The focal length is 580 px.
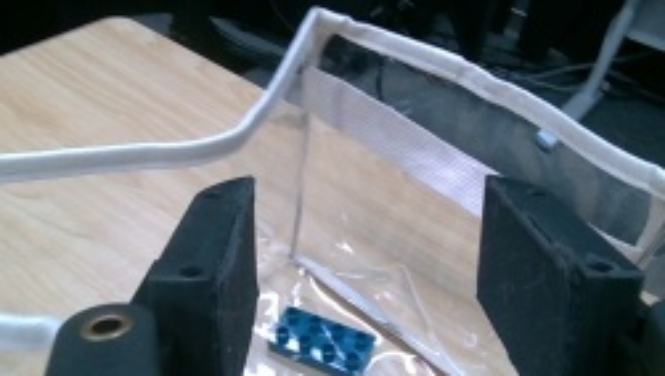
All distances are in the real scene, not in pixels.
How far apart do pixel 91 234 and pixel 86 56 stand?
259 mm

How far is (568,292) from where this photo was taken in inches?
2.83

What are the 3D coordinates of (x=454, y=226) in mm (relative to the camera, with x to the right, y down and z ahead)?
(101, 32, 481)

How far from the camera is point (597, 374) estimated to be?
0.241 ft

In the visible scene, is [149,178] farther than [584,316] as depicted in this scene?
Yes

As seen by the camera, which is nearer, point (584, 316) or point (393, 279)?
point (584, 316)

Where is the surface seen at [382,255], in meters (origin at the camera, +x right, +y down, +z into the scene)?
(0.039, 0.052, 0.445)

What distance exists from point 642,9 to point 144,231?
1745 mm

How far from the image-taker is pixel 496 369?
381 millimetres

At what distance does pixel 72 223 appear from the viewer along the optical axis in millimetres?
432

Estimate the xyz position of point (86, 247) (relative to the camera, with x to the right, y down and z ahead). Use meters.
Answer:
(-0.180, 0.044, 0.417)

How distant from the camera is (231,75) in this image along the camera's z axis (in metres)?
0.606

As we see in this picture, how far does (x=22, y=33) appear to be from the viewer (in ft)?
4.667

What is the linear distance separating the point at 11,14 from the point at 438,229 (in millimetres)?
1334

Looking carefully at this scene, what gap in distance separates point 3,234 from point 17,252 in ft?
0.077

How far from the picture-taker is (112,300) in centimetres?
38.7

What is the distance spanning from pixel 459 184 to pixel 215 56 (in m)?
1.593

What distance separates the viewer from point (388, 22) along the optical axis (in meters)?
1.917

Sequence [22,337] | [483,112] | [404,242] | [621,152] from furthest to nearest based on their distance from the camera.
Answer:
[404,242], [483,112], [621,152], [22,337]

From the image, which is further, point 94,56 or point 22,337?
point 94,56

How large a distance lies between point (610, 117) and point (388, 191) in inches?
63.58

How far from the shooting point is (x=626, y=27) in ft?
5.569

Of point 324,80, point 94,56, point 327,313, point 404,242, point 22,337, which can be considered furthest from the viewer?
point 94,56
